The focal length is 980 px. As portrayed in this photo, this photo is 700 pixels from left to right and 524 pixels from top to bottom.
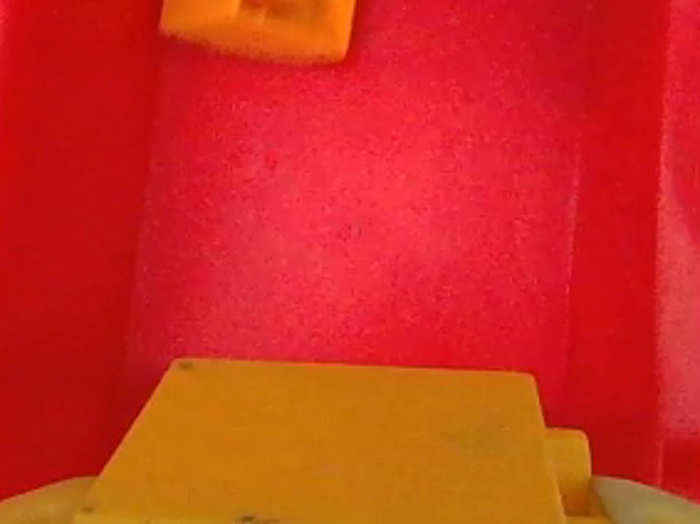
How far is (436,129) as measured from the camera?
216mm

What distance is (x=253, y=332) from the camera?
0.714 feet

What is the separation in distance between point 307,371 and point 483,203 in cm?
12.5

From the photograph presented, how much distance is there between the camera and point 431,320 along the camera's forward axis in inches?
8.44

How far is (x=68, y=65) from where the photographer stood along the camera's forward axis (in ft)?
0.567

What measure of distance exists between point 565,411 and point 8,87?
0.127 m

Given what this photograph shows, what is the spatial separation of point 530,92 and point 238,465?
15.3 cm

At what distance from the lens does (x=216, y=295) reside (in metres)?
0.219

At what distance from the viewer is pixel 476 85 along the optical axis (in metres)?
0.216

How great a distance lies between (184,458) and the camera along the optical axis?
0.081 metres

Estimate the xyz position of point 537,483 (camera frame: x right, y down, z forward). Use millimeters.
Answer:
(15, 17, 79)

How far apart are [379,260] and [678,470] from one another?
0.093 meters

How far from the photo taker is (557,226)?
21.2 cm

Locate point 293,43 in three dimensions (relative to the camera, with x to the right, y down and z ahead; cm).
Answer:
(-1.2, -4.7, 20.6)

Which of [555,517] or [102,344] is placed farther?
[102,344]

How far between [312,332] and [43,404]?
0.063 m

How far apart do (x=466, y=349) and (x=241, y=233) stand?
0.184 feet

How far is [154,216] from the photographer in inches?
8.66

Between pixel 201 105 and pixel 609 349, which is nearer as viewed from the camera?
pixel 609 349

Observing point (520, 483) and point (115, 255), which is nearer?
point (520, 483)

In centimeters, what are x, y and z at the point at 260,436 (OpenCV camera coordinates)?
(-0.8, 1.5, 8.5)

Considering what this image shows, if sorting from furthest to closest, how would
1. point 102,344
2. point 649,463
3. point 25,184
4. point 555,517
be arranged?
point 102,344 > point 25,184 > point 649,463 > point 555,517

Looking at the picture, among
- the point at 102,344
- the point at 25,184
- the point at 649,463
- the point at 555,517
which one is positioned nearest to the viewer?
the point at 555,517
